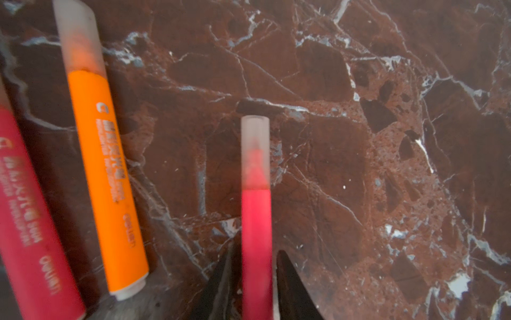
Moving the red-pink pen seen at column 256, row 198 over to the orange pen seen at column 123, row 254 requires a horizontal shift in the frame to the left.
To come in line with the gripper, the translucent pen cap seen at column 77, row 27 has to travel across the image to the right.
The way the translucent pen cap seen at column 77, row 27 must go, vertically in the frame, to land at the orange pen seen at column 123, row 254 is down.
The way the translucent pen cap seen at column 77, row 27 must go, vertically in the frame, to land at the red-pink pen seen at column 256, row 198 is down.
